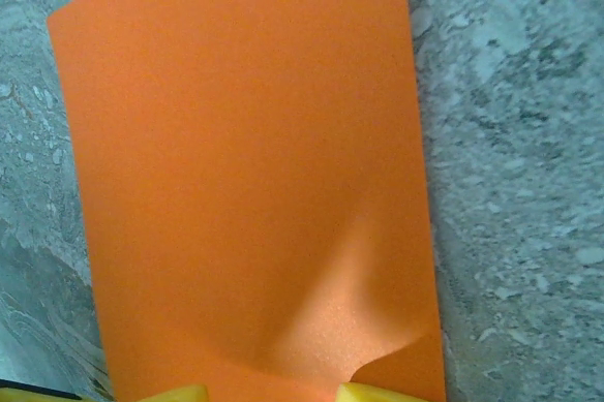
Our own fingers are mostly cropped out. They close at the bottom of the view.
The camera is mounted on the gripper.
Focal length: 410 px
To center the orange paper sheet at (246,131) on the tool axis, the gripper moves 0.7 cm left and 5.7 cm up.
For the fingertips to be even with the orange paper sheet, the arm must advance 2.1 cm.
